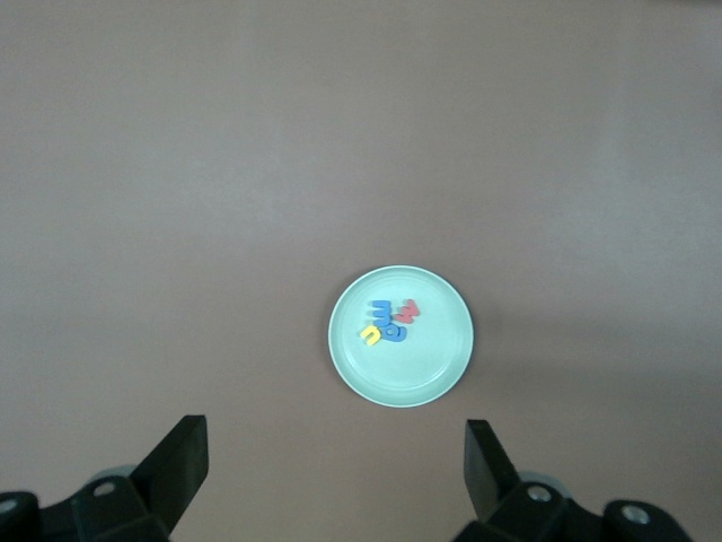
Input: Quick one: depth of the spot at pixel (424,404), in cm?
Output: 63.5 cm from the camera.
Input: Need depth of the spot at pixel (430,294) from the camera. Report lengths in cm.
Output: 61.6 cm.
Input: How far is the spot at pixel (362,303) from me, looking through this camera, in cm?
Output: 62.3 cm from the camera.
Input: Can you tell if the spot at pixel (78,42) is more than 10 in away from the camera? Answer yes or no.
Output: yes
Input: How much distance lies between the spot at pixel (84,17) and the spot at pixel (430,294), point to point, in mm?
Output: roughly 628 mm
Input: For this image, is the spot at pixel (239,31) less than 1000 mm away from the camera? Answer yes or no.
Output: yes
